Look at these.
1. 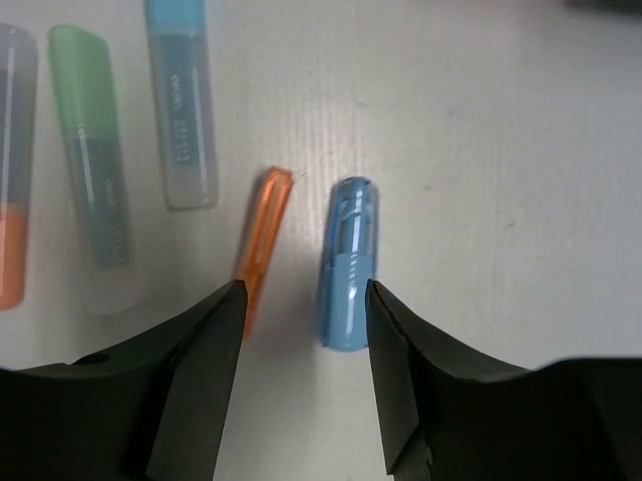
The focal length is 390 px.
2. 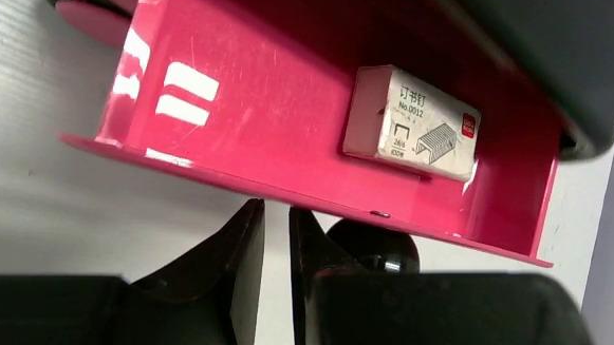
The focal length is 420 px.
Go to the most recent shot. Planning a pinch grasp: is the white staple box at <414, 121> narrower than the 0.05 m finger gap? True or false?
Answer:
True
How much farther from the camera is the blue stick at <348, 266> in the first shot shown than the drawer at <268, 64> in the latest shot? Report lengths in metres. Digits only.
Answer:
0.051
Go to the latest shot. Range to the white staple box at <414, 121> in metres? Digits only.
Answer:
0.150
